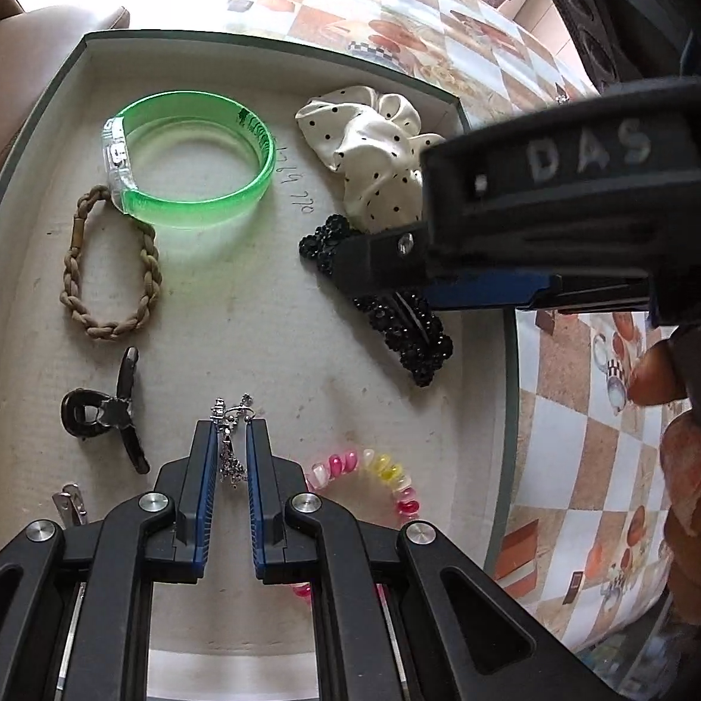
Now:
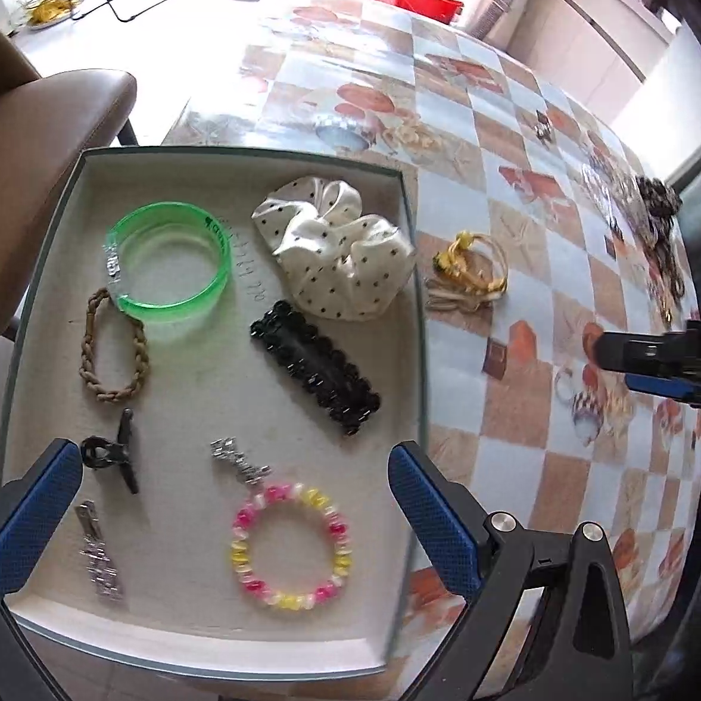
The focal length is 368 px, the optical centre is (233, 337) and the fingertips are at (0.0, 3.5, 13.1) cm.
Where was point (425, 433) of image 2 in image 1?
[513, 384]
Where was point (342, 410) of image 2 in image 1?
[414, 355]
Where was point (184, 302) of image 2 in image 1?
[215, 200]
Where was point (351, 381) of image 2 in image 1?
[422, 319]
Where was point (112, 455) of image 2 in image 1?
[109, 417]
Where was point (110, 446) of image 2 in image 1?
[107, 403]
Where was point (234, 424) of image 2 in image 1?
[280, 371]
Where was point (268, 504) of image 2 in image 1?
[330, 479]
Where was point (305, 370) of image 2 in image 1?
[373, 300]
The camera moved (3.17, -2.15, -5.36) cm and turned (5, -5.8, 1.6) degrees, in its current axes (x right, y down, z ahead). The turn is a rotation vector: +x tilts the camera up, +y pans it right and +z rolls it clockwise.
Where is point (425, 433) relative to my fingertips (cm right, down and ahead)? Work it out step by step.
Same point in image 1: (513, 384)
Lens distortion: too large to triangulate
Estimated depth ≈ 15.7 cm
Right of the camera ≈ 9.3 cm
Down from the camera ≈ 4.7 cm
Offset = (right, down, depth) - fingertips = (9.3, 4.7, 15.7) - (0.0, 3.5, 13.1) = (9.3, 1.2, 2.6) cm
Would the fingertips close on that exact spot? no
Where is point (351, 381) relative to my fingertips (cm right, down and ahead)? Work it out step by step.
Same point in image 1: (422, 319)
Lens distortion: too large to triangulate
Estimated depth ≈ 18.5 cm
Right of the camera ≈ 6.1 cm
Down from the camera ≈ 2.3 cm
Offset = (right, down, depth) - fingertips = (6.1, 2.3, 18.5) - (0.0, 3.5, 13.1) = (6.1, -1.2, 5.4) cm
Would the fingertips close on that exact spot? no
